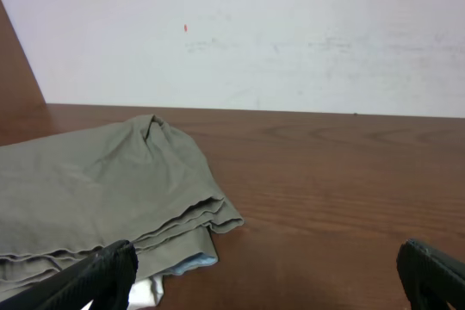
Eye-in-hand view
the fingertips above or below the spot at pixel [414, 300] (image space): above
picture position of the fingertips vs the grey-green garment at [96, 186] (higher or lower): lower
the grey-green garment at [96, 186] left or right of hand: left
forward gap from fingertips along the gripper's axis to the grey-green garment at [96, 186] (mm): 180
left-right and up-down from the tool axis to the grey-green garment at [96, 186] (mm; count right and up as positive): [-184, -87]
